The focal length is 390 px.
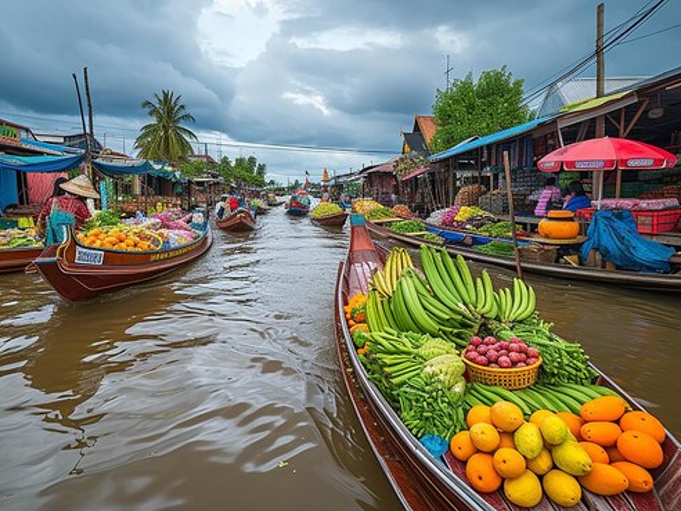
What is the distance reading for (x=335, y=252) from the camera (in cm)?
1489

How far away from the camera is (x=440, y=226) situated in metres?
13.9

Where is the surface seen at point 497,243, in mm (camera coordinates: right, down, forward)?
(4201, -343, 10763)

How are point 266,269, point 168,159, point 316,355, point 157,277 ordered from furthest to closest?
point 168,159, point 266,269, point 157,277, point 316,355

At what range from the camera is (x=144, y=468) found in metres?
3.04

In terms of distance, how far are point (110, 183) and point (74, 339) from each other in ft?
69.7

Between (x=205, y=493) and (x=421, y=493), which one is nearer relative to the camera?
(x=421, y=493)

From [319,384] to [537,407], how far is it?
252cm

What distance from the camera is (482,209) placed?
1443cm

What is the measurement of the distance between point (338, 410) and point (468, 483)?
80.3 inches

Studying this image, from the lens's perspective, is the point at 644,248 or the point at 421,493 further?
the point at 644,248

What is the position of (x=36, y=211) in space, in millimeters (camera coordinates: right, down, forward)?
(-12090, -1763, 14816)

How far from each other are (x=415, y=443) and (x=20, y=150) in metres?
18.3

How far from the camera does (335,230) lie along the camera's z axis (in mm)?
23372

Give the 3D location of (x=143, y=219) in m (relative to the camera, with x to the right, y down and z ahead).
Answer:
(-6.65, -1.21, 12.73)

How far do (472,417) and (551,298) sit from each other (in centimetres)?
636

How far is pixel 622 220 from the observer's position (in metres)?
8.15

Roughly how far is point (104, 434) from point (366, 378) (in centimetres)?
247

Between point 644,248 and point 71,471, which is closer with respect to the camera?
point 71,471

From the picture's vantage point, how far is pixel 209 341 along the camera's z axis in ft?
18.4

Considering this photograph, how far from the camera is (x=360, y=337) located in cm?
369

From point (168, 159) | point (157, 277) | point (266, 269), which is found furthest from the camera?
point (168, 159)

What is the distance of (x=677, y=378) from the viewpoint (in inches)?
180
